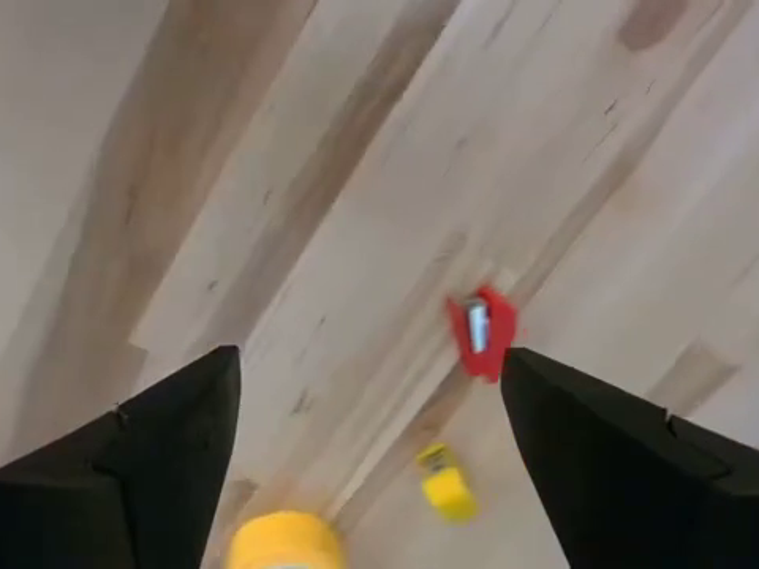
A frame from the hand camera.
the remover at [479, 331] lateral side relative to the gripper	right
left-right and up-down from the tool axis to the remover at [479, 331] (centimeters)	right: 6 / down: 4
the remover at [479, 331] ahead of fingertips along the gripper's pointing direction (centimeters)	10
